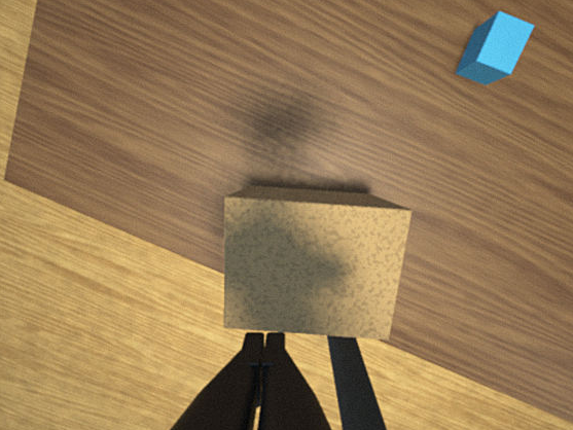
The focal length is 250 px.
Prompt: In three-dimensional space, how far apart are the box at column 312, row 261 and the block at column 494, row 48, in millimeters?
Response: 220 millimetres

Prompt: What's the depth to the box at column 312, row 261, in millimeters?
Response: Somewhere near 168 millimetres.

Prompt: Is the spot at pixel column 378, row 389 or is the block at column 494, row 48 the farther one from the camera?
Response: The spot at pixel column 378, row 389 is the farther one.

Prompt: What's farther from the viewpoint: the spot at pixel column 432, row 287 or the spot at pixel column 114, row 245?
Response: The spot at pixel column 114, row 245 is further away.

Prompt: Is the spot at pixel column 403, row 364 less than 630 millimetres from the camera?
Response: No

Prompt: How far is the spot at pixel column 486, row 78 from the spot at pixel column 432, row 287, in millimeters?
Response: Around 204 millimetres, point to point.

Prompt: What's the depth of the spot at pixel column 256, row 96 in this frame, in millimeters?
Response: The camera is 244 millimetres from the spot at pixel column 256, row 96.

